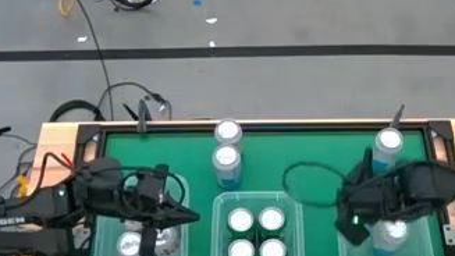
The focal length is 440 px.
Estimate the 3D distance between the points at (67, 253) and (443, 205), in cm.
72.2
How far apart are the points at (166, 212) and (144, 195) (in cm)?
6.5
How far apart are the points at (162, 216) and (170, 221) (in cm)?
3.7
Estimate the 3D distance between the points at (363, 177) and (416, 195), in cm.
15.9
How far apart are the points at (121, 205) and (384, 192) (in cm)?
45.8
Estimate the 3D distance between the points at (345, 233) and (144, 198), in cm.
36.5
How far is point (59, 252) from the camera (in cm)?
89.4
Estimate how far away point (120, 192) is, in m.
0.81
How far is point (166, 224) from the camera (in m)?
0.85
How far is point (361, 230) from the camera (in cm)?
80.6
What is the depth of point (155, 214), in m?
0.82
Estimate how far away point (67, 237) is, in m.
0.93
